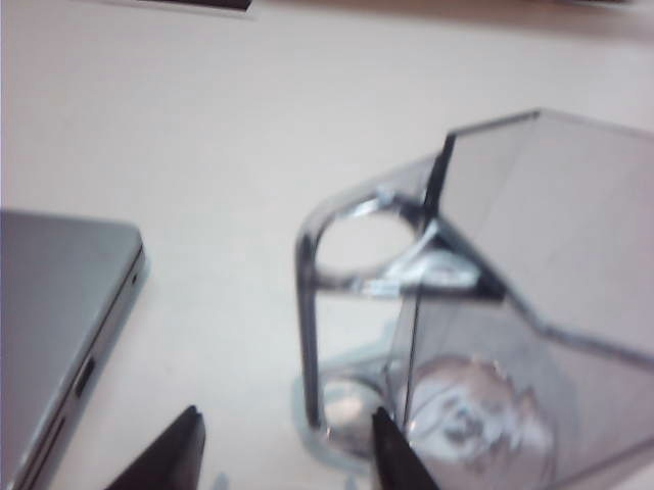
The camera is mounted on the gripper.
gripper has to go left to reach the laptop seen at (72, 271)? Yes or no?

Yes

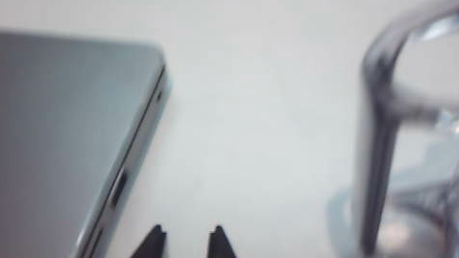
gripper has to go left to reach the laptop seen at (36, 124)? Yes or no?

Yes

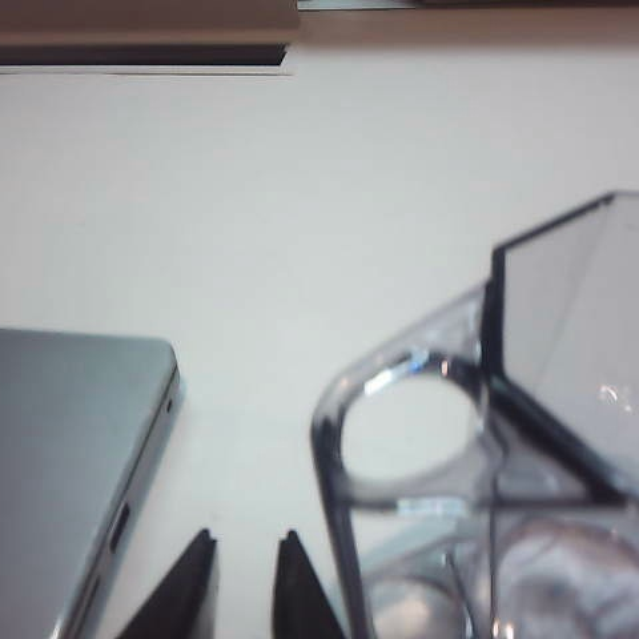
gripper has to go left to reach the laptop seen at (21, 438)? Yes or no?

Yes

